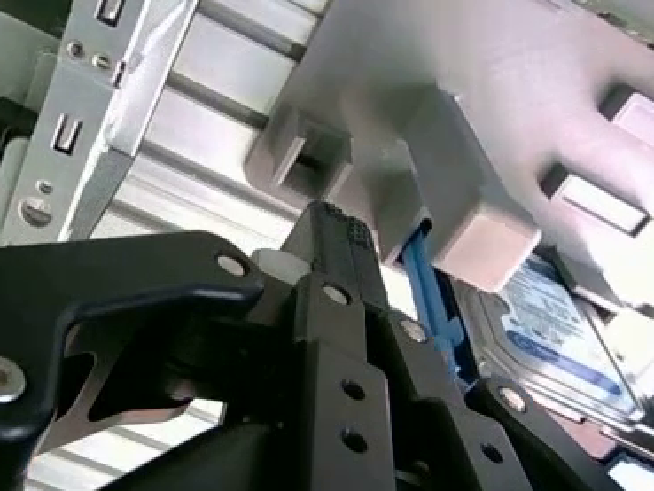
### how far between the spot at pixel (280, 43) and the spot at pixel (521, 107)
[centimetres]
It's about 12.3 cm.

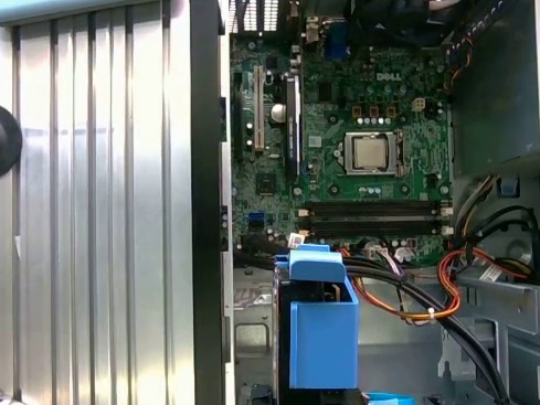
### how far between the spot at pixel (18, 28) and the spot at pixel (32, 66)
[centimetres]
It's about 4.6 cm.

